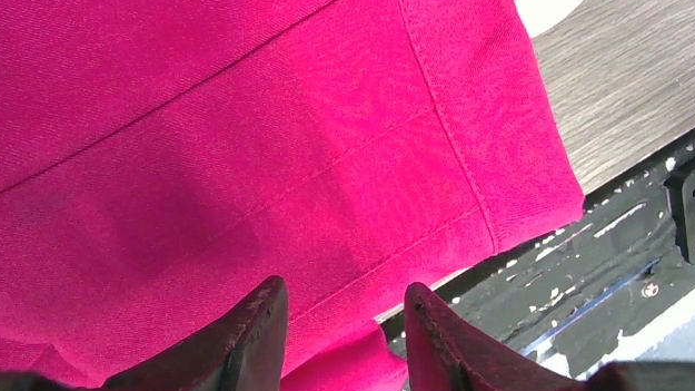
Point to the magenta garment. (214, 124)
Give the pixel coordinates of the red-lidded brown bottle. No red-lidded brown bottle in view
